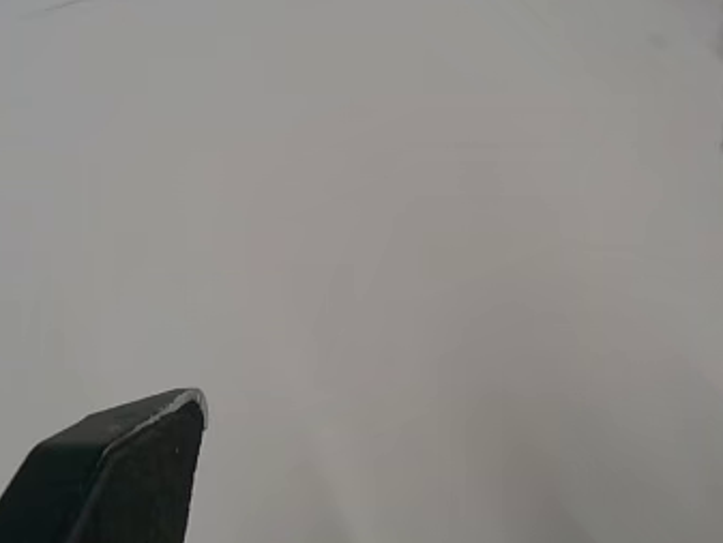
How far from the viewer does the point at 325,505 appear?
0.487 ft

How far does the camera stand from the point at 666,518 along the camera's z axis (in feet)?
0.451

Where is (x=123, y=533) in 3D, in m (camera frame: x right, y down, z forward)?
(-0.021, 0.023, 0.074)

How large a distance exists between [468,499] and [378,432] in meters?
0.022

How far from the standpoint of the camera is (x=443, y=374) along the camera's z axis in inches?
6.42

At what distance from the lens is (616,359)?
0.159 m

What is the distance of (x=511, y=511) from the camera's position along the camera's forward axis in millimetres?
143

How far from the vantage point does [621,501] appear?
0.462 ft

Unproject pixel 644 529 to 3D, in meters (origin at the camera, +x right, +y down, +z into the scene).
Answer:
(0.048, 0.043, 0.137)

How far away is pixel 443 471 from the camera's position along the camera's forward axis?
0.150 meters

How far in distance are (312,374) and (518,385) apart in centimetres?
4.0

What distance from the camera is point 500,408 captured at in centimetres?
15.6

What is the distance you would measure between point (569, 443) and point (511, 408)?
0.013m

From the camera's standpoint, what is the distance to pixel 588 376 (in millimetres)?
158

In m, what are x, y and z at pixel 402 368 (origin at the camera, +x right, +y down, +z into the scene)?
(0.008, 0.019, 0.165)
